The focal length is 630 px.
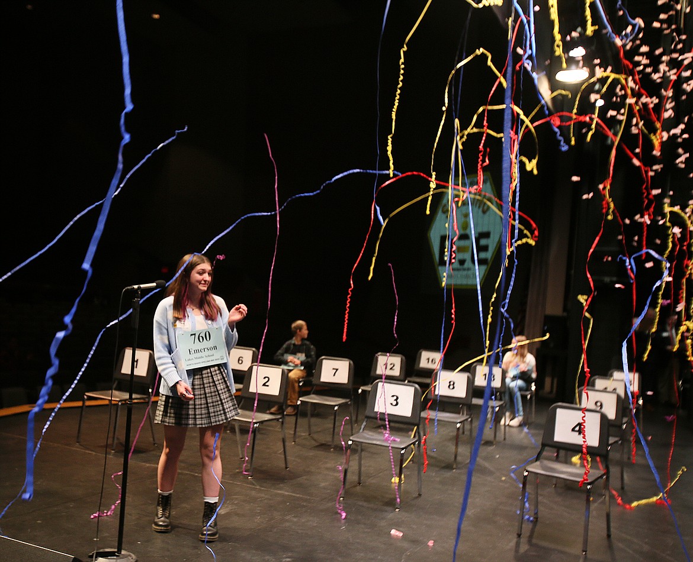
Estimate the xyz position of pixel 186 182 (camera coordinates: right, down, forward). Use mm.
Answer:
(-2070, -1279, 8117)

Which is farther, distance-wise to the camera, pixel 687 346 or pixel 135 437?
pixel 687 346

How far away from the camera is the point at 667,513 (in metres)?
4.09

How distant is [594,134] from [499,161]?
141 centimetres

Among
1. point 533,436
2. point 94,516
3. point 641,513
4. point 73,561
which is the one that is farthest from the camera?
point 533,436

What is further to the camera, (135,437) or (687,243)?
(687,243)

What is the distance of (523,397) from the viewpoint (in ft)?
27.8

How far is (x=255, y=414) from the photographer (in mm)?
4512

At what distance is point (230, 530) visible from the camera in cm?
330

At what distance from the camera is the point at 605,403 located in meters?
4.86

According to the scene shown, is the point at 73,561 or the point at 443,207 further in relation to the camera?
the point at 443,207

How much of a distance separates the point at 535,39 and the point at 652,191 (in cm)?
343

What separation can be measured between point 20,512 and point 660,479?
465 cm

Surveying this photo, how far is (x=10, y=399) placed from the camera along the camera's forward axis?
624 cm

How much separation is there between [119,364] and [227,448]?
4.14ft

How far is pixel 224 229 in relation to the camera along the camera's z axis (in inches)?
334

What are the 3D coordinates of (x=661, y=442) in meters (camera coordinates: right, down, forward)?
(3.36, 1.72, 6.69)

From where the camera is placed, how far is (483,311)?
909cm

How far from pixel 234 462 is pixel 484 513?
1.92m

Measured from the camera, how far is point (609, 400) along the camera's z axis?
191 inches

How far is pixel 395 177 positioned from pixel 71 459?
602 centimetres

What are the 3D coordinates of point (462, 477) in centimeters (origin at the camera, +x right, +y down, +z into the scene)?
(87, 147, 468)

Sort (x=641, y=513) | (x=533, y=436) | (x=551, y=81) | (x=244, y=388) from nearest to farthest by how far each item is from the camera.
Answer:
1. (x=641, y=513)
2. (x=244, y=388)
3. (x=533, y=436)
4. (x=551, y=81)
